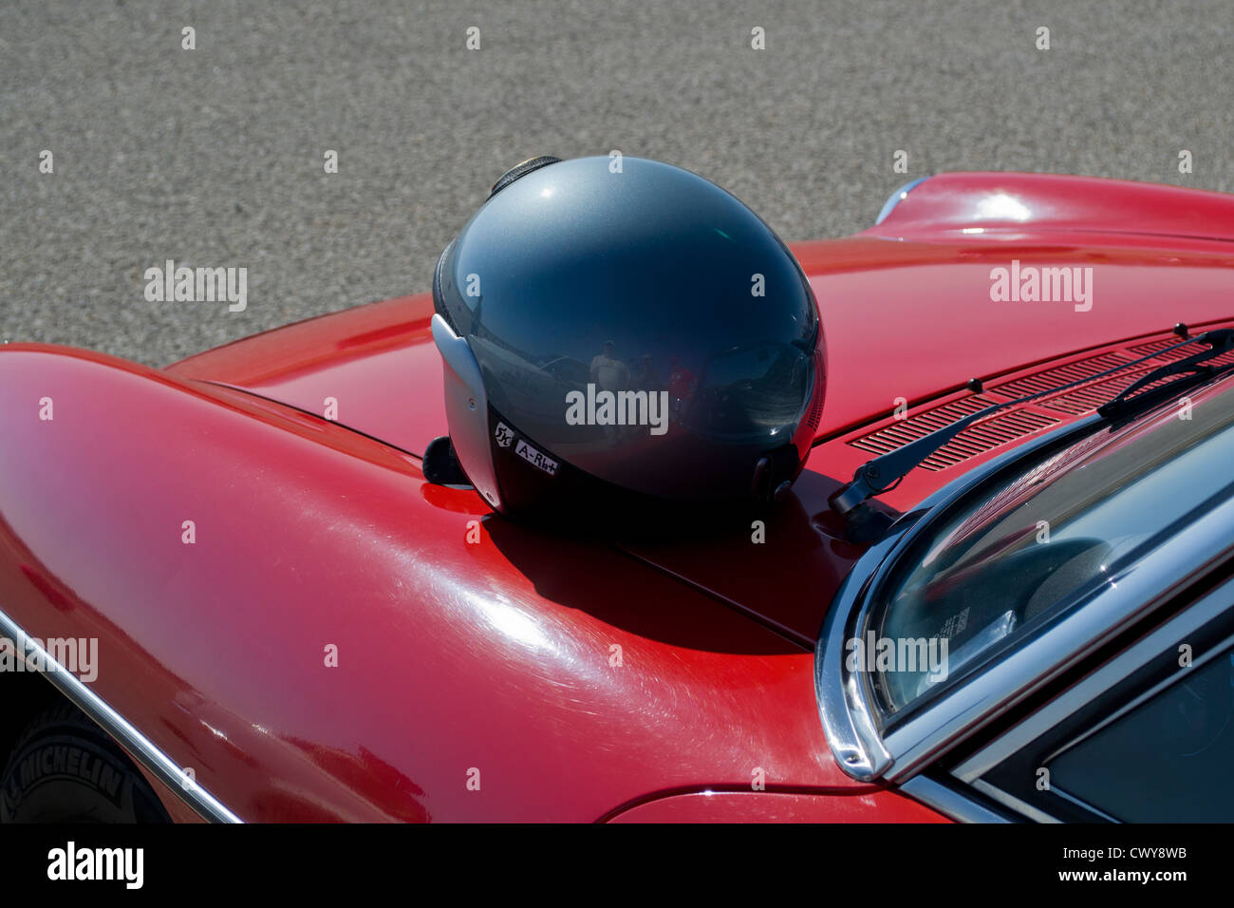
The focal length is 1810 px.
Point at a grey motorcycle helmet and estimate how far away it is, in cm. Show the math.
Location: (621, 345)
Opposite edges: (436, 304), (825, 386)
Apparent size = sqrt((825 - 436)^2 + (386 - 304)^2) = 398 px
Real size: about 26.0 cm
Distance = focal length * real size / apparent size = 1810 * 26.0 / 398 = 118.2 cm
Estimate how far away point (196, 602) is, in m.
1.149
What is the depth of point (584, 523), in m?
1.197
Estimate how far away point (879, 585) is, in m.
1.099
